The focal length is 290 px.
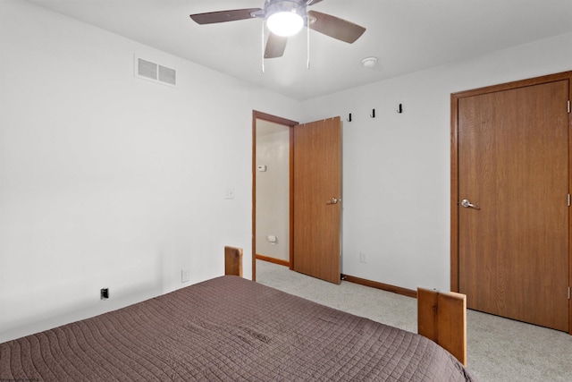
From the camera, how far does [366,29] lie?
7.48ft

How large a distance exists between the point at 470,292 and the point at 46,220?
11.9 feet

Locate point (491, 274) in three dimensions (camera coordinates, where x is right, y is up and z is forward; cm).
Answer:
(192, -78, 272)

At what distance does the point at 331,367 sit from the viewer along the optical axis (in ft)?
3.48

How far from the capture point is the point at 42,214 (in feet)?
6.56

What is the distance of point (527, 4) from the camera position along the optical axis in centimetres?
197

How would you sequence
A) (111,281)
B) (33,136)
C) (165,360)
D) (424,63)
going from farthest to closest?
(424,63)
(111,281)
(33,136)
(165,360)

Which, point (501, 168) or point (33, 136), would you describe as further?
point (501, 168)

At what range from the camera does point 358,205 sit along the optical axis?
3.64 metres

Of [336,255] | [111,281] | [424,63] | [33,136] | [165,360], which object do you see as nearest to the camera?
[165,360]

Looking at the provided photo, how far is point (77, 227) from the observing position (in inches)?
84.7

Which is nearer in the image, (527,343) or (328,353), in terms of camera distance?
(328,353)

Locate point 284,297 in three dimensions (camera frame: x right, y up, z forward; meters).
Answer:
(-0.01, -0.64, 1.74)

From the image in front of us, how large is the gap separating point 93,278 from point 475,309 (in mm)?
3398

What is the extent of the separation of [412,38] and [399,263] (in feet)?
7.49

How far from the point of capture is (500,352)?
6.88ft

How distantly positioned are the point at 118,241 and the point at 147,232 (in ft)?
0.81

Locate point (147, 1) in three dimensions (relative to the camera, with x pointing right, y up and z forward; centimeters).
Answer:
(-93, 127, 195)

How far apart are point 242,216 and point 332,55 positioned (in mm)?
1949

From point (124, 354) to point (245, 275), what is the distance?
2263mm

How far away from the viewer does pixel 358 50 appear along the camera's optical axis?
8.66 ft

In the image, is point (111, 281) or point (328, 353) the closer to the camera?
point (328, 353)

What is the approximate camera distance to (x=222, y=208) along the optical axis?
3.15 m
